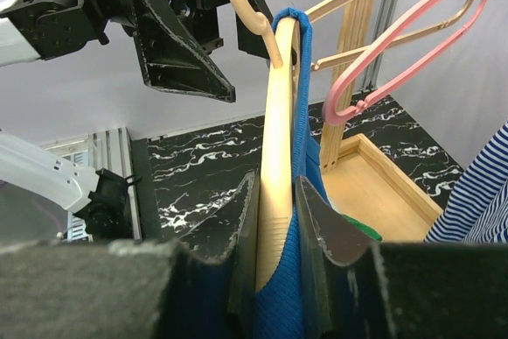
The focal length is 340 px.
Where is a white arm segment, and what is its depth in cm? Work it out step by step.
Location: (31, 168)
Opposite edges: (34, 192), (50, 153)
Size in pixels = sqrt((50 - 34)**2 + (192 - 153)**2) = 42 px
Actual size ~ 6.0 cm
Depth = focal length * actual size / size in pixels = 340 * 6.0 / 42 = 48.6 cm
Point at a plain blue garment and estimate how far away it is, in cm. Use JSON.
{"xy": [278, 304], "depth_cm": 10.0}
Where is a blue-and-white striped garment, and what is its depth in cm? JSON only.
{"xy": [488, 208], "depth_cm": 45.0}
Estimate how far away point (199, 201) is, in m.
0.73
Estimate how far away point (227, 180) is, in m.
0.77
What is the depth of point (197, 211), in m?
0.71
